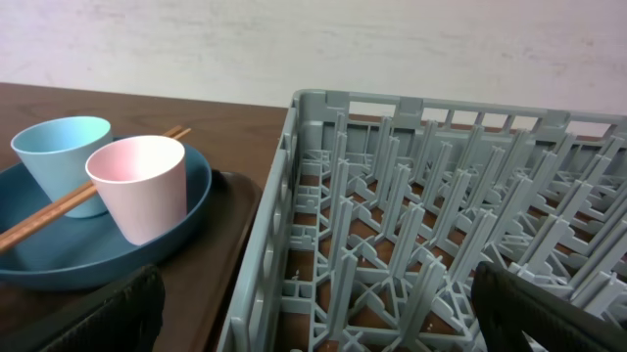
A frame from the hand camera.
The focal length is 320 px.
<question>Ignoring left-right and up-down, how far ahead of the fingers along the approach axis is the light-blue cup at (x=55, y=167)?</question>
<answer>17.5 cm</answer>
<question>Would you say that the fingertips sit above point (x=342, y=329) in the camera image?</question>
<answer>yes</answer>
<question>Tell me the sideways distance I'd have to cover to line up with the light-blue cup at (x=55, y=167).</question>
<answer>left by 22.0 cm</answer>
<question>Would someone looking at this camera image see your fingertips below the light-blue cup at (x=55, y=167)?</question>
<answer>yes</answer>
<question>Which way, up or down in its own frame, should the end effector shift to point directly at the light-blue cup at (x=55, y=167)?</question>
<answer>down</answer>
